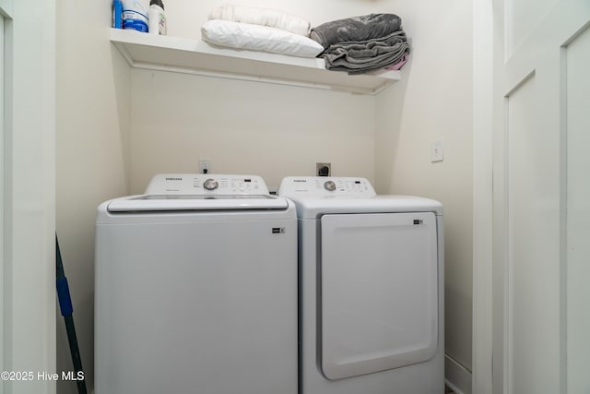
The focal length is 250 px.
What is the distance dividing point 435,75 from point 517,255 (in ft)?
3.32

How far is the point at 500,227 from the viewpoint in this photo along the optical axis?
94cm

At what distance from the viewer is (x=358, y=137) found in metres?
1.96

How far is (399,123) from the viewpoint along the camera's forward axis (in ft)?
5.49

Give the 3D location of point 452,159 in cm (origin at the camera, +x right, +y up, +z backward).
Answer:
(79, 19, -125)

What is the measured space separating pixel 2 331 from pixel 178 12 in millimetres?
1814

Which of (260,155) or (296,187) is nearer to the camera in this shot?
(296,187)

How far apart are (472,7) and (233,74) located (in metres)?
1.34

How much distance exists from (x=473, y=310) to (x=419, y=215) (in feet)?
1.68

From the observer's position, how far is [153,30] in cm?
135

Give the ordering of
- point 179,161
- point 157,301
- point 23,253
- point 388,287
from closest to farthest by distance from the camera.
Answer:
point 23,253, point 157,301, point 388,287, point 179,161

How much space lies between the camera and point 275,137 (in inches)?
70.4

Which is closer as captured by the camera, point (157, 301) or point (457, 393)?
point (157, 301)

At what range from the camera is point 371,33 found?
1.54 m

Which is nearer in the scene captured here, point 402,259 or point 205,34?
point 402,259

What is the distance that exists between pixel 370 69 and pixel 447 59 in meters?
0.44

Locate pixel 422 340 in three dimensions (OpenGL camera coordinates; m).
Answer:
(0.55, -0.61, -1.07)

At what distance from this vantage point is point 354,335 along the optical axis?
3.23 feet

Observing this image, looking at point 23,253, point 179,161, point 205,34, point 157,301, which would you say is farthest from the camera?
point 179,161

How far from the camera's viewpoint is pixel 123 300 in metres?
0.80

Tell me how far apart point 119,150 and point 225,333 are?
113 cm

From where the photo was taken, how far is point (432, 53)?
4.57 feet

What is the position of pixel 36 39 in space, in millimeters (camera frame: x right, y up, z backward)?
(-634, 387, -612)
